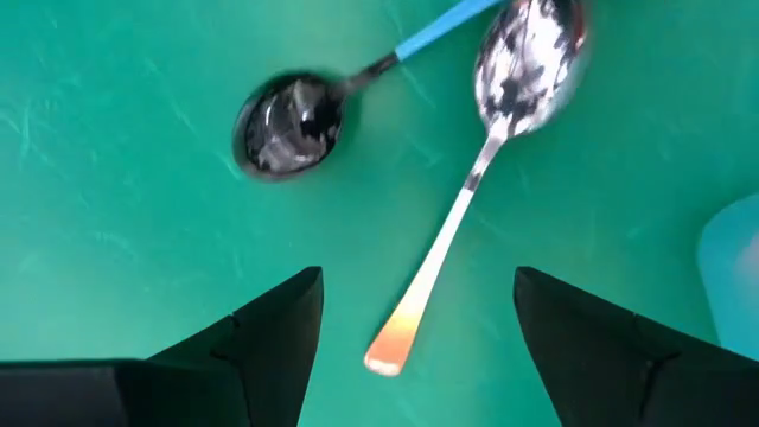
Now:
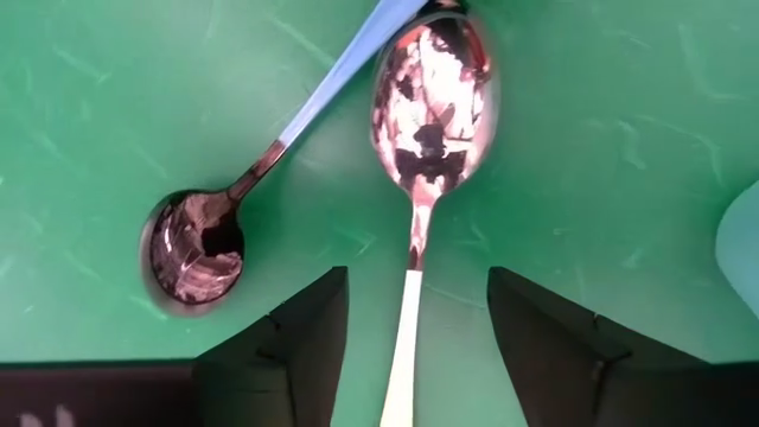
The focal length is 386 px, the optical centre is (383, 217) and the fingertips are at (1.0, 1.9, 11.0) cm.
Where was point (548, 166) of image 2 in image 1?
[600, 139]
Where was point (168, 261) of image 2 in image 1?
[261, 131]
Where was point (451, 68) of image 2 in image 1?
[549, 34]
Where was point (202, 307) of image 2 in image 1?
[271, 177]
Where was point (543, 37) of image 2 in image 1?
[635, 35]
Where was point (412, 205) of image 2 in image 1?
[486, 135]
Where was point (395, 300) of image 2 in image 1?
[441, 211]
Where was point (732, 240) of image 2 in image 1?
[714, 236]
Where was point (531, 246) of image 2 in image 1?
[563, 199]
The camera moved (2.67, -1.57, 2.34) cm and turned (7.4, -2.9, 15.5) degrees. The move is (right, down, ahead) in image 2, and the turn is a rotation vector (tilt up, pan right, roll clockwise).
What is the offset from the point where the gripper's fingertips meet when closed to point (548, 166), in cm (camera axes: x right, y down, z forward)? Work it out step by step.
In image 1: (600, 139)
Lens distortion: small
Corrected for the turn = (600, 139) rotated by (-7.4, 2.9, -15.5) degrees = (597, 130)
Shift in x = 597 - 548 = 49 px
Pixels from centre = 597 - 383 = 214 px
Depth = (focal length × move right - pixels from centre × move ahead) / shift = (386 × 2.67 - 214 × 2.34) / 49 = (1030.62 - 500.76) / 49 = 529.86 / 49 = 10.8 cm
Right of the camera = (x - centre x) × depth / focal length = (548 - 383) × 10.8 / 386 = 4.6 cm
Down from the camera = (y - centre y) × depth / focal length = (166 - 217) × 10.8 / 386 = -1.4 cm
Offset = (right, down, depth) - fingertips = (4.6, -1.4, 10.8) - (1.0, 1.9, 11.0) = (3.6, -3.3, -0.2) cm
If I closed now, would that point be between the fingertips? no
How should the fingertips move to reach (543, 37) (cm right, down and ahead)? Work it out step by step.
In image 1: (635, 35)
Lens distortion: small
Corrected for the turn = (635, 35) rotated by (-7.4, 2.9, -15.5) degrees = (597, 28)
Shift in x = 597 - 543 = 54 px
Pixels from centre = 597 - 383 = 214 px
Depth = (focal length × move right - pixels from centre × move ahead) / shift = (386 × 2.67 - 214 × 2.34) / 54 = (1030.62 - 500.76) / 54 = 529.86 / 54 = 9.8 cm
Right of the camera = (x - centre x) × depth / focal length = (543 - 383) × 9.8 / 386 = 4.1 cm
Down from the camera = (y - centre y) × depth / focal length = (37 - 217) × 9.8 / 386 = -4.6 cm
Offset = (right, down, depth) - fingertips = (4.1, -4.6, 9.8) - (1.0, 1.9, 11.0) = (3.1, -6.5, -1.2) cm
If I closed now, would that point be between the fingertips? no
